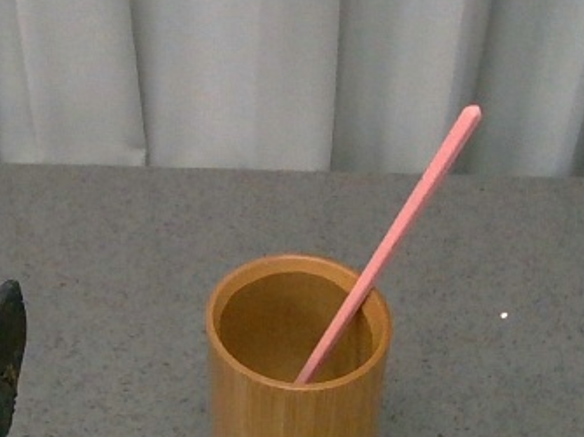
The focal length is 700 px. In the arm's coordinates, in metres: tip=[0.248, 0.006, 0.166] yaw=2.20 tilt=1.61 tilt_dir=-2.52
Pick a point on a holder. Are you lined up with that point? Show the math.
Holder: pixel (296, 423)
Spot straight below the gripper: below the picture
Gap right in the picture ≈ 0.011 m
Gap up in the picture ≈ 0.121 m
Picture right, in the arm's axes = (cos(yaw), sin(yaw)) = (cos(2.20), sin(2.20)) = (-0.589, 0.808)
Picture up, in the arm's axes = (-sin(yaw), cos(yaw)) = (-0.808, -0.589)
Move = gap right · picture right + gap up · picture up = 0.011 · (-0.589, 0.808) + 0.121 · (-0.808, -0.589) = (-0.104, -0.062) m
Target = tip + move = (0.248, 0.006) + (-0.104, -0.062) = (0.144, -0.056) m
Distance to move = √((-0.104)² + (-0.062)²) = 0.121 m
Lined up (within 0.02 m)? 0.121 ≥ 0.02, so no
